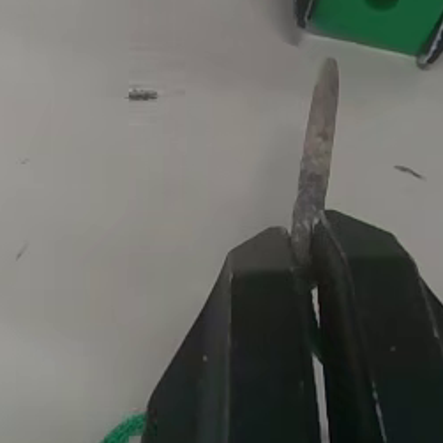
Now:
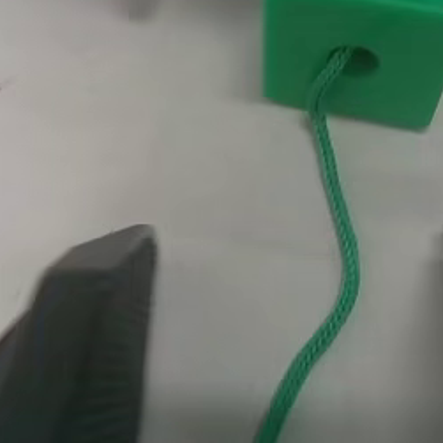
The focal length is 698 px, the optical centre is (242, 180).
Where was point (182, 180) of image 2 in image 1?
[278, 191]
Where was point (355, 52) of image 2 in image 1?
moved
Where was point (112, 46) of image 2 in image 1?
[251, 77]
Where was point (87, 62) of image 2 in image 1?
[229, 84]
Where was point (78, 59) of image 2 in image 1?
[223, 79]
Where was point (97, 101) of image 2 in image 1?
[230, 115]
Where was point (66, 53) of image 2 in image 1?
[215, 73]
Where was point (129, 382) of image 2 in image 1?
on the gripper
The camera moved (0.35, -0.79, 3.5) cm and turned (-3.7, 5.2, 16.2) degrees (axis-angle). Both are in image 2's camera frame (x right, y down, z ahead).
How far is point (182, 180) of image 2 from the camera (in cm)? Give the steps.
In image 1: (278, 191)
Lens distortion: small
With the camera's turn undone = (278, 191) rotated by (3.7, -5.2, -16.2) degrees = (211, 145)
Shift in y = 145 - 180 = -35 px
Pixels from centre = 145 - 180 = -35 px
Depth = (focal length * move down - pixels from centre * move ahead) / shift = (698 * (-0.79) - (-35) * 3.5) / (-35) = (-551.42 - (-122.5)) / (-35) = -428.92 / (-35) = 12.3 cm
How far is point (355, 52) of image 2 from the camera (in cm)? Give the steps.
In image 1: it moved, so can't triangulate
Depth: about 11.3 cm
